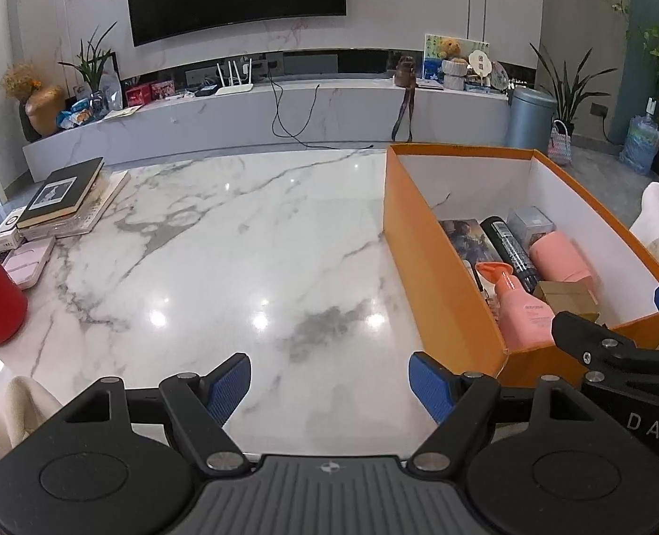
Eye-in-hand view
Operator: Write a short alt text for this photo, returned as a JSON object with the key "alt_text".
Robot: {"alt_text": "A black two-fingered gripper with blue pads over a shiny table, beside an open box of assorted items in a living room"}
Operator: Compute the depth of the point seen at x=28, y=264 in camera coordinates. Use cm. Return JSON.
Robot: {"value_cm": 40.6}
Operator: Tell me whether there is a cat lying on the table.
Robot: No, there is no cat on the table.
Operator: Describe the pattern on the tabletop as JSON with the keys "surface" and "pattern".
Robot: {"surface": "tabletop", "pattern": "white marble look with grey veins"}
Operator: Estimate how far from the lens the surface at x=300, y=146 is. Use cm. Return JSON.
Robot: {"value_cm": 176.3}
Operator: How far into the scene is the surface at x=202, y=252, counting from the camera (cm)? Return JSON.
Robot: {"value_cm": 43.0}
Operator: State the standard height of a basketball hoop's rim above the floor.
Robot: 10 feet (about 3.05 m)
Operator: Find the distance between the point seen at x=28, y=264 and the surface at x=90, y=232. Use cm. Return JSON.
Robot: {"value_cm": 12.6}
